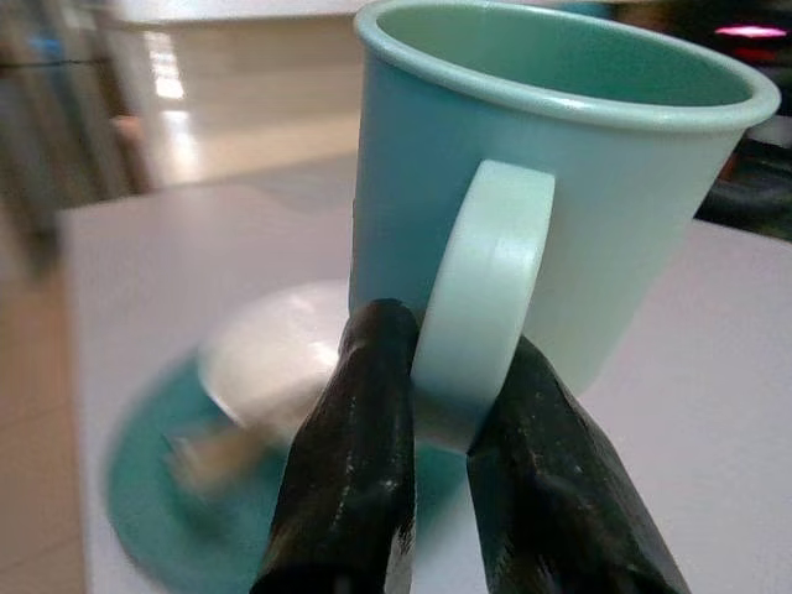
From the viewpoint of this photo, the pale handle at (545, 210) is 7 cm away.
